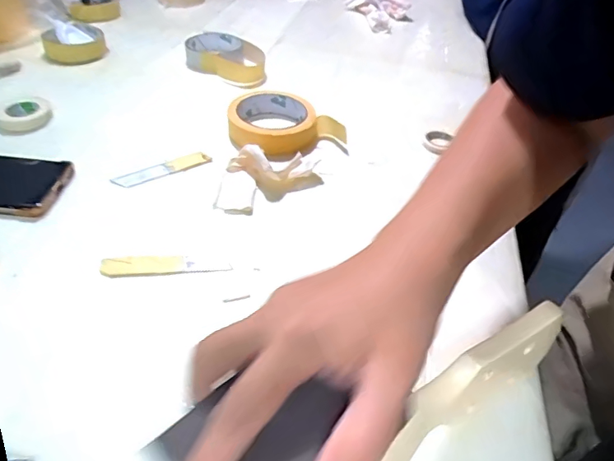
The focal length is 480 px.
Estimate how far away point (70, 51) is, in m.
0.65
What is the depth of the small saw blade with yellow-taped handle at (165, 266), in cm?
39.4
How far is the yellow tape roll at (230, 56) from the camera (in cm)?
66.5
